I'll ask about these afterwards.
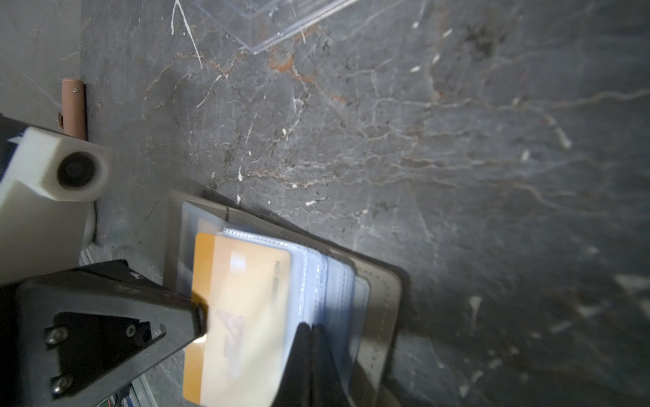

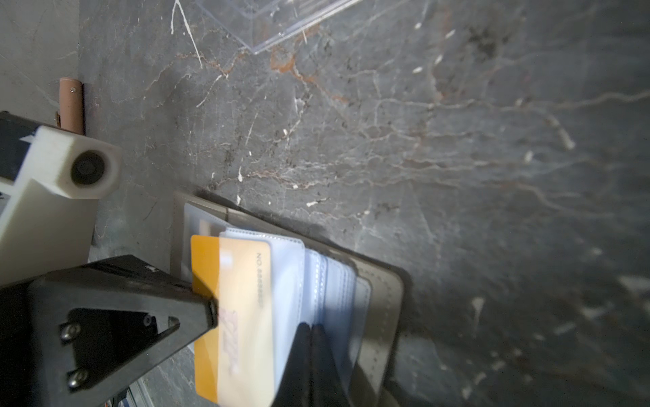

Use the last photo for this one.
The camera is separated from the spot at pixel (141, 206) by 9 inches.
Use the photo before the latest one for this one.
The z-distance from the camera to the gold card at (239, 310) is 4 inches.
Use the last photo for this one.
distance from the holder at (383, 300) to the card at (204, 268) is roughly 4 inches
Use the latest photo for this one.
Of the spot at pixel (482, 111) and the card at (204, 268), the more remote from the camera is the card at (204, 268).
